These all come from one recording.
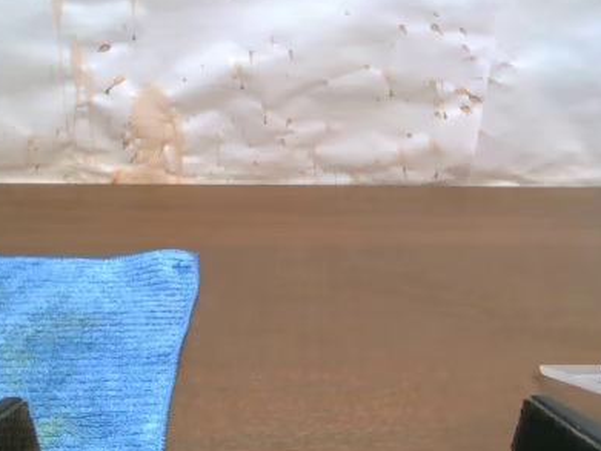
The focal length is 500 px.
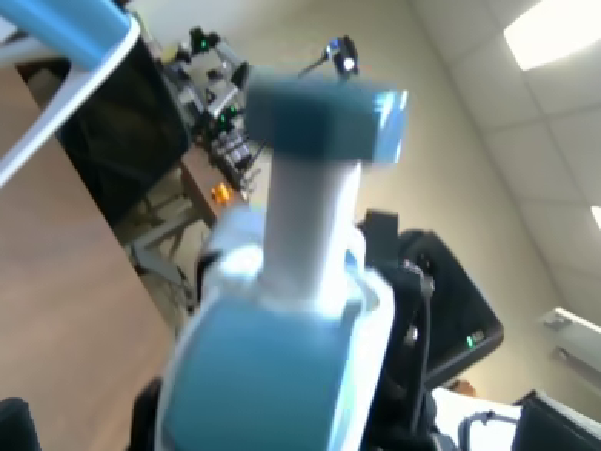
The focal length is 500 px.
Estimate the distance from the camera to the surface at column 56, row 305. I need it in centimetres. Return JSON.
{"estimate_cm": 63.2}
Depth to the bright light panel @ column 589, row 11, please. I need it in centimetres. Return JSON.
{"estimate_cm": 299.6}
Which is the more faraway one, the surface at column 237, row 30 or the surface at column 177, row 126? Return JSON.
{"estimate": "surface at column 237, row 30"}
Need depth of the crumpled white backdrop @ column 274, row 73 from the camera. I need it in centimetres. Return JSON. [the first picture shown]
{"estimate_cm": 56.4}
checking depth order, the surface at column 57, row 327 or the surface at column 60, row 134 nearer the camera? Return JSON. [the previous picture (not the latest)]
{"estimate": "surface at column 57, row 327"}
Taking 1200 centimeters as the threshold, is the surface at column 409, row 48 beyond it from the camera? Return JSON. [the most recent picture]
{"estimate": false}
